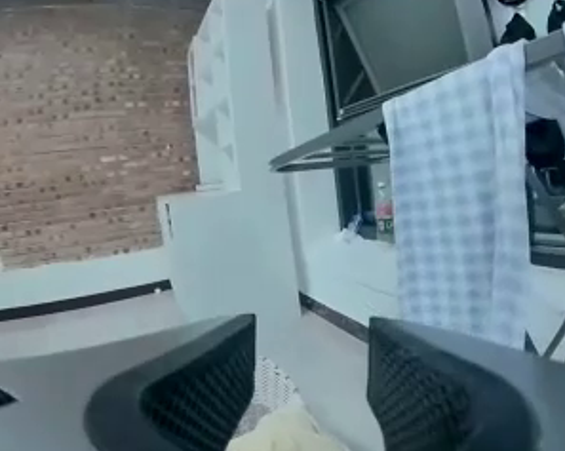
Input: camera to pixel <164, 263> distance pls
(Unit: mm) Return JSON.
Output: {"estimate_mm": 2375}
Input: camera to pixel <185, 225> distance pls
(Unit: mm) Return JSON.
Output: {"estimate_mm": 1308}
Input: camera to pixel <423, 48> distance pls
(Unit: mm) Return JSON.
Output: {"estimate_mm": 1162}
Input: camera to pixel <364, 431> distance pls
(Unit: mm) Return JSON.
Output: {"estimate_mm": 848}
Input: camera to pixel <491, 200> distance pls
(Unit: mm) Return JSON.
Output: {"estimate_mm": 215}
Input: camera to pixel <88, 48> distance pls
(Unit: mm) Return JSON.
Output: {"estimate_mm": 1856}
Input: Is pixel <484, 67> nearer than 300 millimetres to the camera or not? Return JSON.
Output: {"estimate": true}
